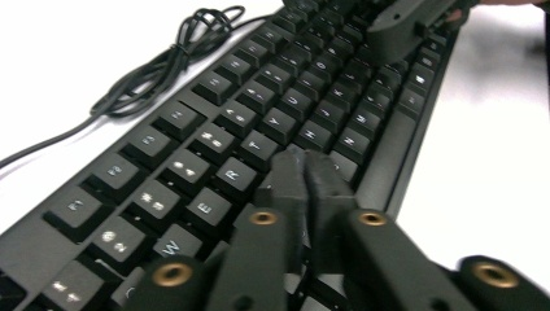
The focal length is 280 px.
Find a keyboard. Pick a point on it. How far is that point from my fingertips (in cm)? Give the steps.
Where the fingertips would meet: pixel (298, 174), depth ≈ 11.4 cm
Keyboard: pixel (292, 93), depth ≈ 15.9 cm
Forward = object depth - fingertip depth = 15.9 - 11.4 = 4.5 cm
Right of the fingertips ≈ 0.0 cm
Down from the fingertips ≈ -4.2 cm
Straight-line distance = √(forward² + right² + down²) = √(4.5² + 0.0² + (-4.2)²) = 6.2 cm
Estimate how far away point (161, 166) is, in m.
0.124
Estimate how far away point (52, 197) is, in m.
0.109
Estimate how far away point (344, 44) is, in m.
0.193
